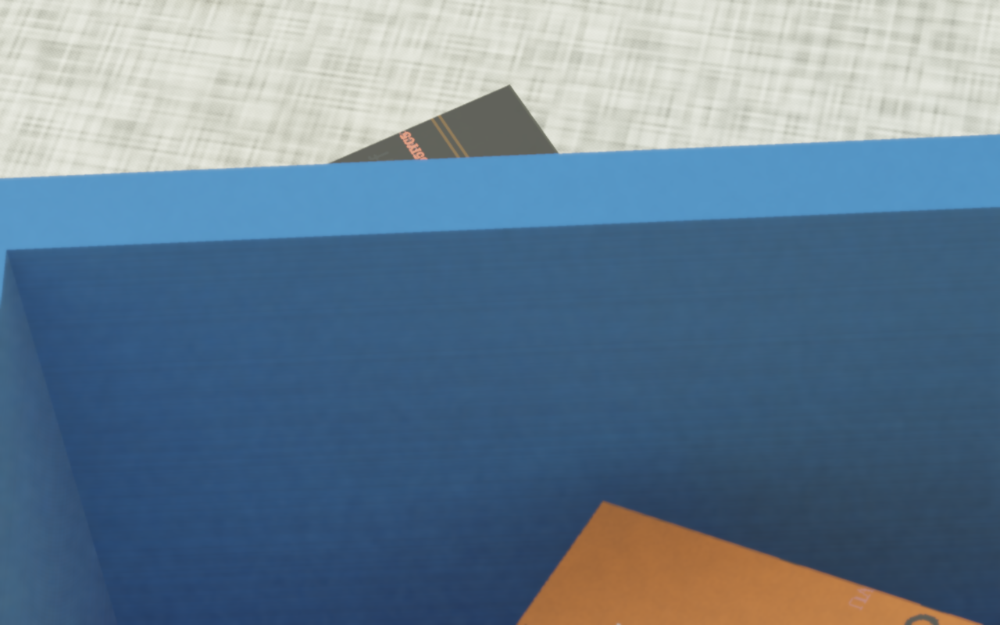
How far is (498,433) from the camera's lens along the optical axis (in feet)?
1.481

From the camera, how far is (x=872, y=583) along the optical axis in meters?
0.486

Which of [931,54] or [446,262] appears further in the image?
[931,54]

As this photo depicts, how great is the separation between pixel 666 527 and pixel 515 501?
0.035 metres

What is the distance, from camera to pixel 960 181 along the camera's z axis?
0.413 meters

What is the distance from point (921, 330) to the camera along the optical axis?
43.2 cm

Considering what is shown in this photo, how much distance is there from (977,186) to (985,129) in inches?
9.02

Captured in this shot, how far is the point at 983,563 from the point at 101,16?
269 millimetres

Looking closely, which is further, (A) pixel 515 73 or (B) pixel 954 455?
(A) pixel 515 73

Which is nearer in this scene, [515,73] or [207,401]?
[207,401]

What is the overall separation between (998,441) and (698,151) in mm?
72

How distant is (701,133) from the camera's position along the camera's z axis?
64.1cm

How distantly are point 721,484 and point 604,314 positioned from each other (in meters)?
0.047

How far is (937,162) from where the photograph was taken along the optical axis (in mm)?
415

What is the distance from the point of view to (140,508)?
0.466m

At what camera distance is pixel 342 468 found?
45.8 centimetres

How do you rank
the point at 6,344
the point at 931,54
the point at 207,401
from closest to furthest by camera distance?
the point at 6,344 < the point at 207,401 < the point at 931,54

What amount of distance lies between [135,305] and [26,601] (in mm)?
43

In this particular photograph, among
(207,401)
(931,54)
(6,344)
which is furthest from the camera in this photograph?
(931,54)

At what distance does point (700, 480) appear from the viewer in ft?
1.516

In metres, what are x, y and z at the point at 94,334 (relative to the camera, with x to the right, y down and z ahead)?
(-0.057, 0.003, 0.430)

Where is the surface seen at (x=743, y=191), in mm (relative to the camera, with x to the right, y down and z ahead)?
(33, -16, 414)

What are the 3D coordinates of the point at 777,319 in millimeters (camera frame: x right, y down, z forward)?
(39, 1, 430)
